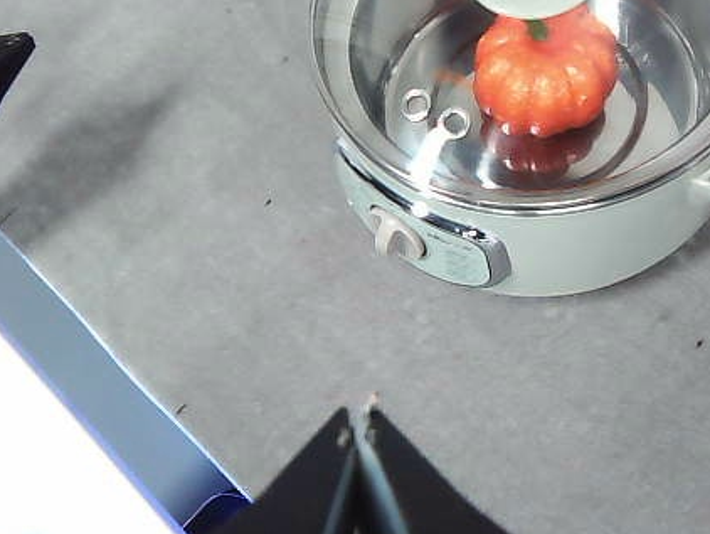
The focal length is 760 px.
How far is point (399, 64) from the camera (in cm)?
50.4
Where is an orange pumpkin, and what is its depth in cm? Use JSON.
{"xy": [544, 81], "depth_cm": 41.7}
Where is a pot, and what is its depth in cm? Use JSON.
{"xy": [500, 219], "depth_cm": 36.7}
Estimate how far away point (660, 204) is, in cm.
36.9
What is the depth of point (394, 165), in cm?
38.2
